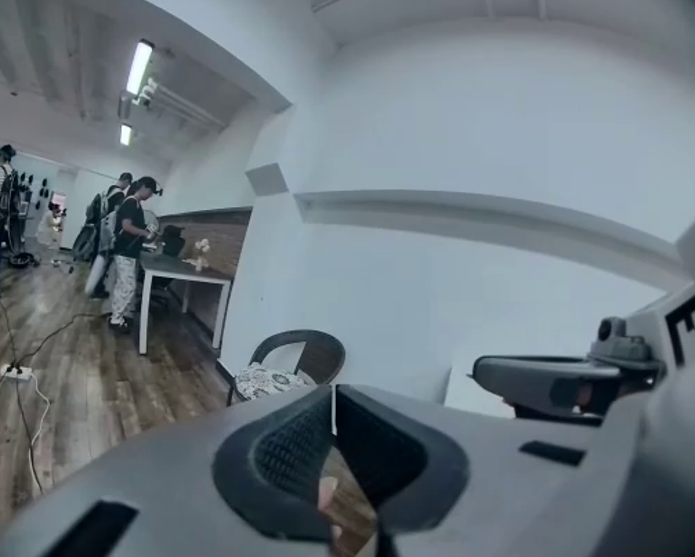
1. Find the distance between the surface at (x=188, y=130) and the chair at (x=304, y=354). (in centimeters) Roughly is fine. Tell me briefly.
The straight-line distance between the surface at (x=188, y=130) and the chair at (x=304, y=354) is 462 cm.
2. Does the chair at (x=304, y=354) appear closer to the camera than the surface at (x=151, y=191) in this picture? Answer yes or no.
yes
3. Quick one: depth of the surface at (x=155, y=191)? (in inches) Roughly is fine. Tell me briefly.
In camera coordinates, the surface at (x=155, y=191) has a depth of 63 in.
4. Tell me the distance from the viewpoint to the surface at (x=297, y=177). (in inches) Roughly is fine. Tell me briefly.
The range from the camera to the surface at (x=297, y=177) is 52 in.
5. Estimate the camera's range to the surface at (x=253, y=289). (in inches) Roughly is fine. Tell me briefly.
The camera sees the surface at (x=253, y=289) at a depth of 54 in.
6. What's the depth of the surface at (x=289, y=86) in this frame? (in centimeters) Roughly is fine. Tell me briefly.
From the viewpoint of this photo, the surface at (x=289, y=86) is 114 cm away.
